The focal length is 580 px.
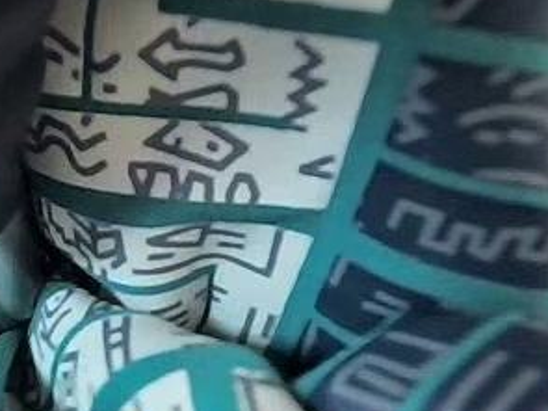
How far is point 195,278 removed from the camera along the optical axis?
0.270ft

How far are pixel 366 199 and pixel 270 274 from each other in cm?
1.7

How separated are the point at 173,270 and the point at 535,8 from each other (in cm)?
6.0

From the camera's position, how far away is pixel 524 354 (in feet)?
0.297

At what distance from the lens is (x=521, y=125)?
0.097 m

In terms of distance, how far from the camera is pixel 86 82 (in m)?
0.077

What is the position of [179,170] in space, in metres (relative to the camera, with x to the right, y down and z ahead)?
(-0.013, -0.005, 0.080)

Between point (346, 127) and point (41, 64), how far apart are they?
1.67 inches

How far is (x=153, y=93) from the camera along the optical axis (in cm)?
7.9

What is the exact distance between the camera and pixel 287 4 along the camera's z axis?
0.082m

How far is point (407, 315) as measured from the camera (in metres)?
0.092

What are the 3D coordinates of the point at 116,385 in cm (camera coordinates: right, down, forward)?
(-2.2, 2.5, 7.9)

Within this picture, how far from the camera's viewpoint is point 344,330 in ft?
0.296

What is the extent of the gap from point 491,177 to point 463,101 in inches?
0.46

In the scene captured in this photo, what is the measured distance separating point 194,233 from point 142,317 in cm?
1.4

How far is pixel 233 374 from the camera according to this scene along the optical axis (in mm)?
80

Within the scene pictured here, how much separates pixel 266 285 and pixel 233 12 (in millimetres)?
37

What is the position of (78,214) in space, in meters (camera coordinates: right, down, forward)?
(-0.026, 0.001, 0.077)
